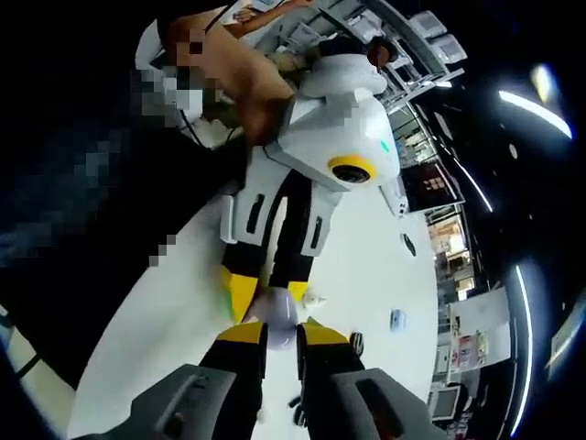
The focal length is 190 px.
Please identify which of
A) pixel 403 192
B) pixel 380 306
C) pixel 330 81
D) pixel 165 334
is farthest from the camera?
pixel 403 192

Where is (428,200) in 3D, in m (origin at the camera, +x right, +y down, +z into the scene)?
(0.503, -0.112, 0.543)

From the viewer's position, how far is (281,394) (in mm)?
139

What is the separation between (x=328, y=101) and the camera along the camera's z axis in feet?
0.278

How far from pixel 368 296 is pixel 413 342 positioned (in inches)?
12.96

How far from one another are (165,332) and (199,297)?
40mm

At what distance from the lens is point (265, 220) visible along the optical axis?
0.128 metres

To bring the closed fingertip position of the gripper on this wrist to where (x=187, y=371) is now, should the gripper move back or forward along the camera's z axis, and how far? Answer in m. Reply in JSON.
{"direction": "back", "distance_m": 0.079}

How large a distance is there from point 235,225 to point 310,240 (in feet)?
0.207

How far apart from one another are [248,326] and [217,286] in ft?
0.191

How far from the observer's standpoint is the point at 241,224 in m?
0.120

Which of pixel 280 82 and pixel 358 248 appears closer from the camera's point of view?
pixel 280 82

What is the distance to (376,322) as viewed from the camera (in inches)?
11.26

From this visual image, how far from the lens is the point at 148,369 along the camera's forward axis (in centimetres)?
8.4

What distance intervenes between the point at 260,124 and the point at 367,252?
0.295m

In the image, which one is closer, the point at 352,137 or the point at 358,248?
the point at 352,137

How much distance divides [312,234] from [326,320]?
12.1 centimetres

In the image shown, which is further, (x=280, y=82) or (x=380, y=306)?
(x=380, y=306)

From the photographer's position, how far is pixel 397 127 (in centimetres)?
435.5

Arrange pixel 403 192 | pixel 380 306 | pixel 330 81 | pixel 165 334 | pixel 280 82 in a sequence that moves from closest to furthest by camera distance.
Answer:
pixel 330 81
pixel 165 334
pixel 280 82
pixel 380 306
pixel 403 192

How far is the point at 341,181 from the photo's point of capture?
0.124 metres

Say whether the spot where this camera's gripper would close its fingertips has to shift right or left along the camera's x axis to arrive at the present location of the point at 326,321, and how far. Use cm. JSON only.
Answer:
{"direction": "right", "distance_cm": 3.7}

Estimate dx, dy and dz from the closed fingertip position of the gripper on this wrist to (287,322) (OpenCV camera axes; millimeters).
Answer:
(-11, 4, -10)

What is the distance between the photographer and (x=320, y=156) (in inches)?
3.86

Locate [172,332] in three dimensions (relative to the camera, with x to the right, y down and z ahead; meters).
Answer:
(-0.082, 0.072, 0.109)

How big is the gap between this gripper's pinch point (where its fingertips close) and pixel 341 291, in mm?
138

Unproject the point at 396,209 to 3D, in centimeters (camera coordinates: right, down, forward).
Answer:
(33.7, -6.9, 52.2)
